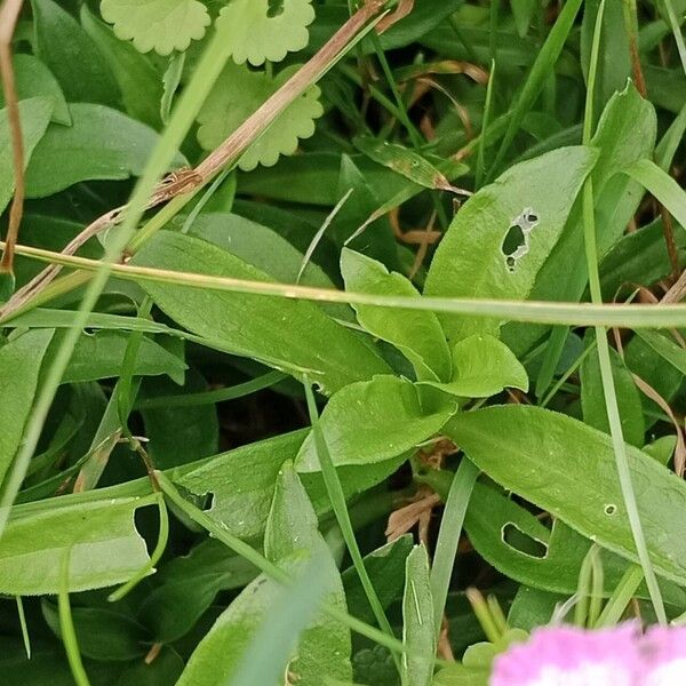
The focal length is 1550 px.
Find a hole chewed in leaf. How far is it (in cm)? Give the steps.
Pixel: (518, 238)
Endpoints: (508, 270), (529, 207)
Apparent size = sqrt((529 - 508)^2 + (270 - 207)^2) = 66 px
Physical size: about 1.2 cm
Depth = focal length * physical size / apparent size = 1550 * 1.2 / 66 = 28.2 cm
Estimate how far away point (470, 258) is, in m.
0.28
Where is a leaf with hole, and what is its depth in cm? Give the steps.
Pixel: (540, 548)
Endpoints: (467, 516), (679, 605)
Apparent size = sqrt((679 - 467)^2 + (605 - 516)^2) = 230 px
Physical size: about 4.1 cm
Depth = focal length * physical size / apparent size = 1550 * 4.1 / 230 = 27.6 cm
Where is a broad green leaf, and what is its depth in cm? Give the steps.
Pixel: (611, 205)
Endpoints: (521, 353), (645, 102)
Apparent size = sqrt((645 - 521)^2 + (353 - 102)^2) = 280 px
Physical size: about 5.2 cm
Depth = focal length * physical size / apparent size = 1550 * 5.2 / 280 = 28.8 cm
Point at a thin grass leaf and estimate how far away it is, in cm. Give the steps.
Pixel: (343, 513)
Endpoints: (304, 385), (398, 667)
Apparent size = sqrt((398 - 304)^2 + (667 - 385)^2) = 297 px
Physical size: about 5.0 cm
Depth = focal length * physical size / apparent size = 1550 * 5.0 / 297 = 26.1 cm
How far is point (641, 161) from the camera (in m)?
0.28
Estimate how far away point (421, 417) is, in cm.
27.1
